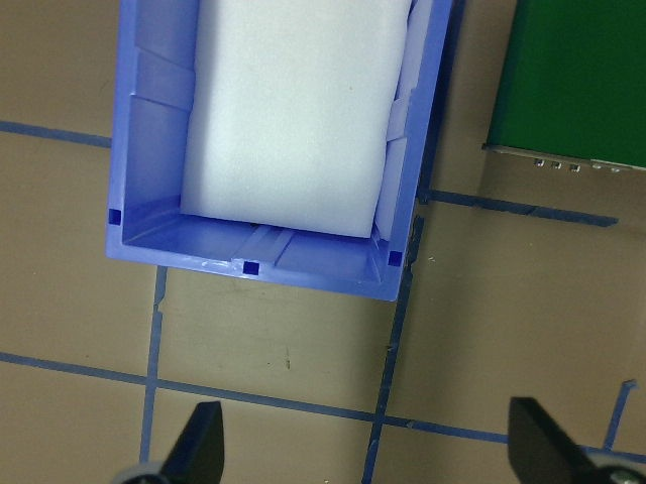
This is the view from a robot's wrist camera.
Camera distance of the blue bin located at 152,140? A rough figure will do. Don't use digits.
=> Thirty-four centimetres
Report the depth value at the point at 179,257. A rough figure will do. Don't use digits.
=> Thirty-two centimetres
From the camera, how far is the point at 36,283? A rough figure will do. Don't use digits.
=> Forty-seven centimetres
